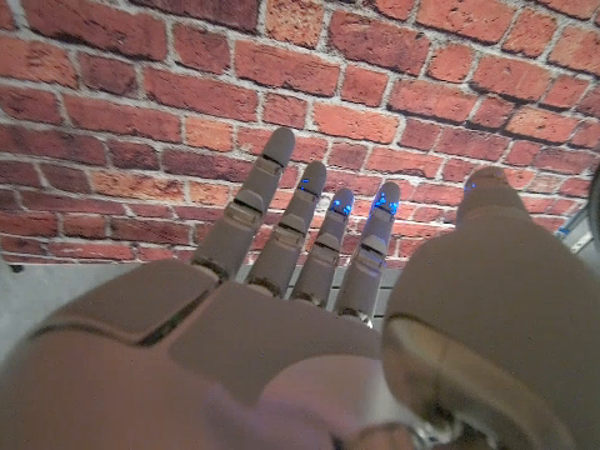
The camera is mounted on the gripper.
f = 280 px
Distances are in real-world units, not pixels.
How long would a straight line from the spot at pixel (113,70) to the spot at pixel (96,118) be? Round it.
10 cm
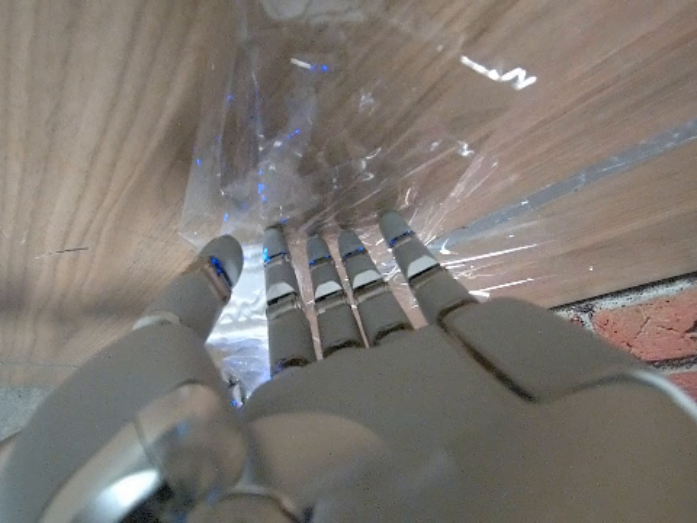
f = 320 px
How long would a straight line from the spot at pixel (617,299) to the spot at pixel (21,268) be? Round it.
54 cm
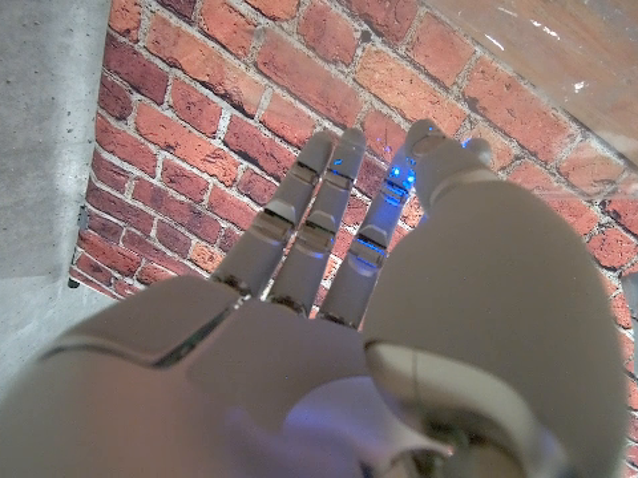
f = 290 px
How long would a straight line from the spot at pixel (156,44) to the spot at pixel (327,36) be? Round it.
28 cm
